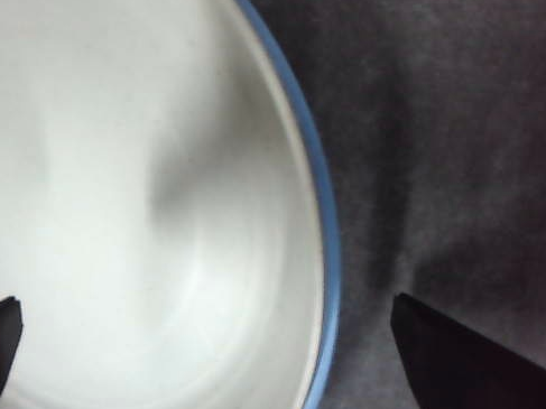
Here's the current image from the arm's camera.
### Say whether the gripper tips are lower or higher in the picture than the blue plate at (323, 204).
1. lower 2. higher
1

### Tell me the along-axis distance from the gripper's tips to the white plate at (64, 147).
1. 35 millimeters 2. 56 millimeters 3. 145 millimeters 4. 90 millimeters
2

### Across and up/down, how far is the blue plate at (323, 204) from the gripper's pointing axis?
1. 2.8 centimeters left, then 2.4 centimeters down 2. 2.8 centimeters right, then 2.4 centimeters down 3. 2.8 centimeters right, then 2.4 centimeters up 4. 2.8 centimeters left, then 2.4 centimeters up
3

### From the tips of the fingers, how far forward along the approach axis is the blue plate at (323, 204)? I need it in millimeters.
10 millimeters

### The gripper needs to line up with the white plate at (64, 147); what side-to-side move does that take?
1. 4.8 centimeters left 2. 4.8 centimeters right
1

